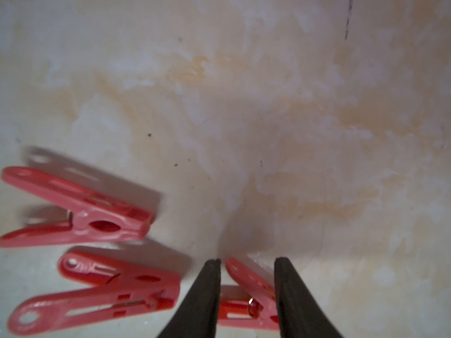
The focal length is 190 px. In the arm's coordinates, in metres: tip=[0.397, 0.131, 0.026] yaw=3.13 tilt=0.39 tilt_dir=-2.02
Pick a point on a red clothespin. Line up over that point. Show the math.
Red clothespin: pixel (248, 277)
Spot straight below the gripper: (248, 258)
Error right in the image ≈ -0.002 m
Error up in the image ≈ -0.006 m
Image right, in the arm's axes = (cos(yaw), sin(yaw)) = (cos(3.13), sin(3.13)) = (-1.000, 0.012)
Image up, in the arm's axes = (-sin(yaw), cos(yaw)) = (-0.012, -1.000)
Move = error right · image right + error up · image up = -0.002 · (-1.000, 0.012) + (-0.006) · (-0.012, -1.000) = (0.002, 0.006) m
Goal = tip + move = (0.397, 0.131) + (0.002, 0.006) = (0.399, 0.137) m
Length of the move = √(0.002² + 0.006²) = 0.006 m
Lined up before the move (within 0.02 m)? 0.006 < 0.02, so yes
